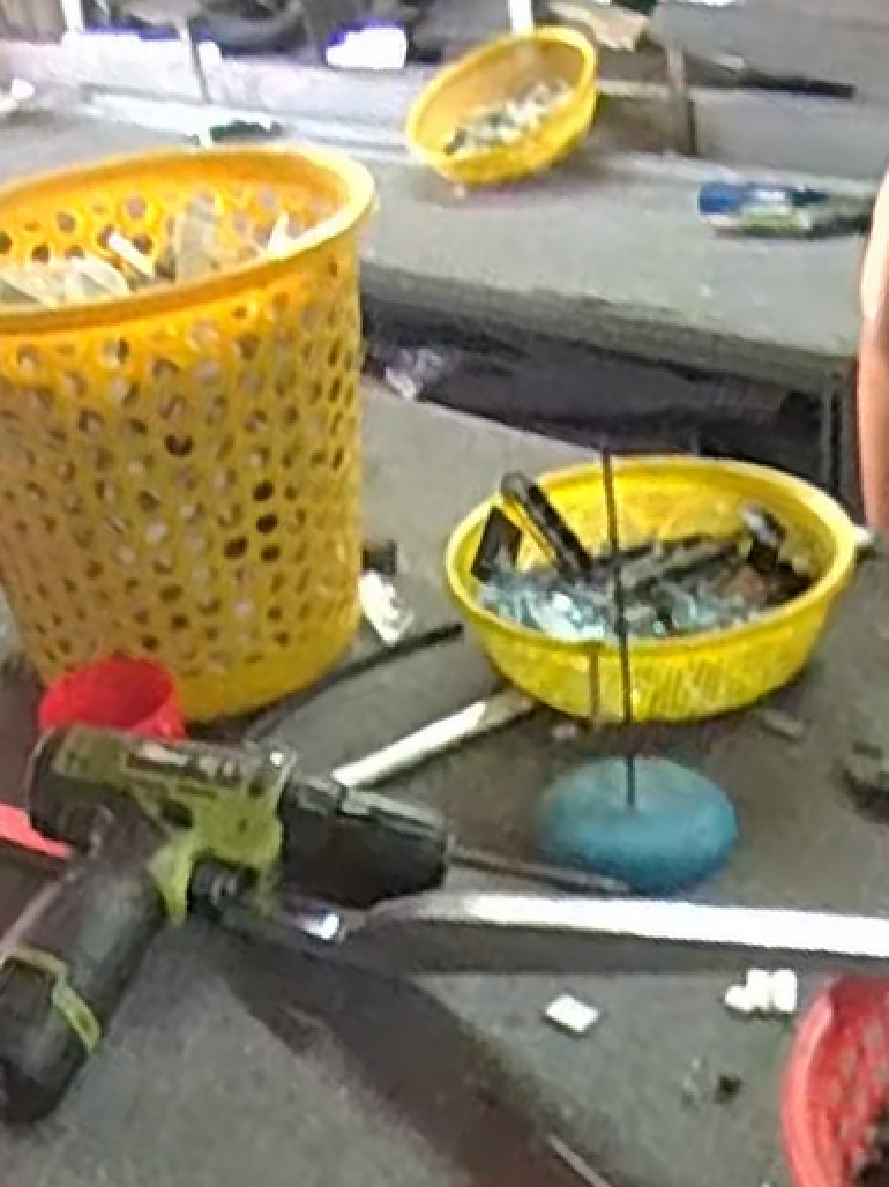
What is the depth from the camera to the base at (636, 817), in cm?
71.3
